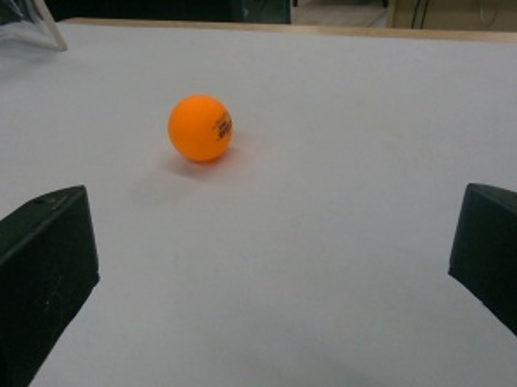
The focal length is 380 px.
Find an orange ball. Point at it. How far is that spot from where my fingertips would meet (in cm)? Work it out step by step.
Where the fingertips would meet: at (276, 229), depth: about 11.2 cm
Orange ball: at (199, 120), depth: about 22.0 cm
Forward = object depth - fingertip depth = 22.0 - 11.2 = 10.8 cm
Right of the fingertips: about -3.6 cm
Down from the fingertips: about -5.7 cm
Distance = sqrt(forward^2 + right^2 + down^2) = sqrt(10.8^2 + (-3.6)^2 + (-5.7)^2) = 12.7 cm
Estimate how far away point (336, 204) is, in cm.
19.5
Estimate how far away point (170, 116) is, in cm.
23.0
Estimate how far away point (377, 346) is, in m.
0.134
